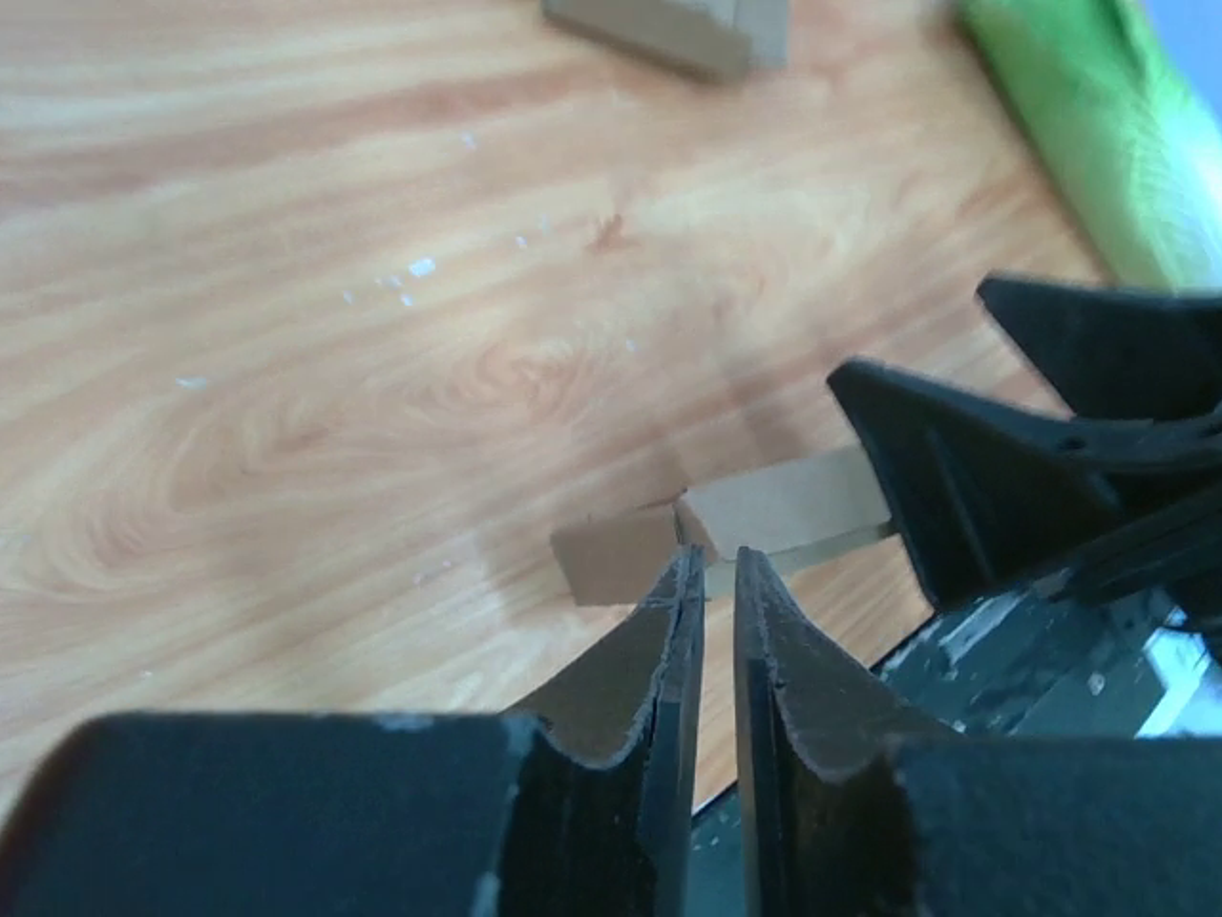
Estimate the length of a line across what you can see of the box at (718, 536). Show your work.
True span ≈ 10.8 cm
Edge pixels: (570, 584), (878, 486)
Span in the image = √((878 − 570)² + (584 − 486)²) = 323 px
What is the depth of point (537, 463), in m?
0.286
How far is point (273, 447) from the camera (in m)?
0.244
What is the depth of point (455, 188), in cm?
29.0
